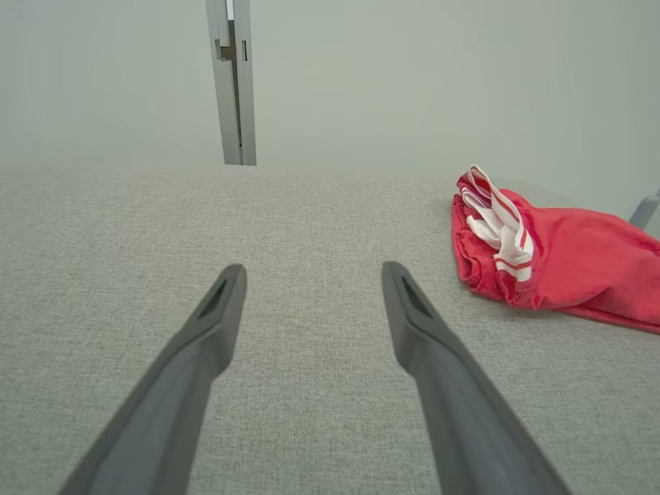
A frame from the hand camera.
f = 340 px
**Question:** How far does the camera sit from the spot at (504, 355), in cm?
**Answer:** Approximately 23.3 cm.

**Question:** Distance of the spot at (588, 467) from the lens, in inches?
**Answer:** Approximately 7.2 in.

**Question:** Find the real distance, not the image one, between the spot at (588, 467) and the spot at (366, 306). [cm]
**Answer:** Approximately 14.8 cm.

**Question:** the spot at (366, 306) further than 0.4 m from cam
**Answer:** No.

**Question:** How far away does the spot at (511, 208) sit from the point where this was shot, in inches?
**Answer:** Approximately 11.8 in.

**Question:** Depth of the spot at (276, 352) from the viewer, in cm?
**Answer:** Approximately 21.6 cm.

